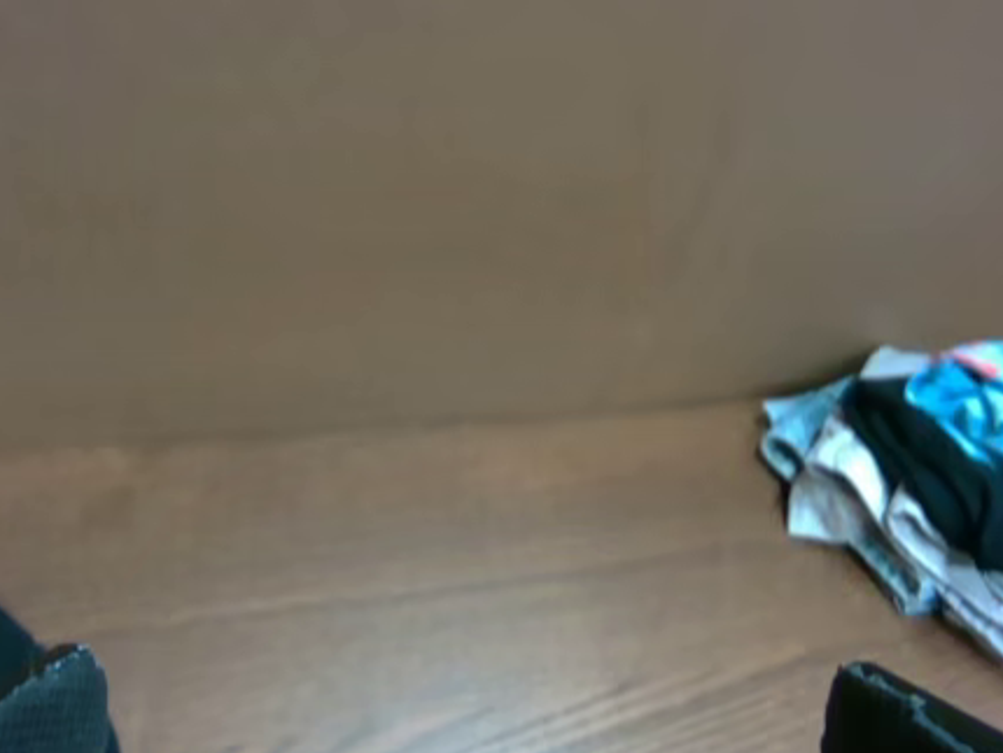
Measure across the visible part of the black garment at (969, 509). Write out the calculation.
Physical size ≈ 6.5 cm
Endpoints: (948, 541), (999, 468)
Apparent size = √((999 − 948)² + (541 − 468)²) = 89 px
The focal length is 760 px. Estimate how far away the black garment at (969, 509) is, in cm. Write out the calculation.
Distance = focal length × physical size / apparent size = 760 × 6.5 / 89 = 55.5 cm
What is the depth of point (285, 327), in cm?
53.7
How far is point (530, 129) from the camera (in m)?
0.456
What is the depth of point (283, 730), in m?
0.470
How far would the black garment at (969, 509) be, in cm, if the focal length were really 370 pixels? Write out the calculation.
Distance = focal length × physical size / apparent size = 370 × 6.5 / 89 = 27.0 cm
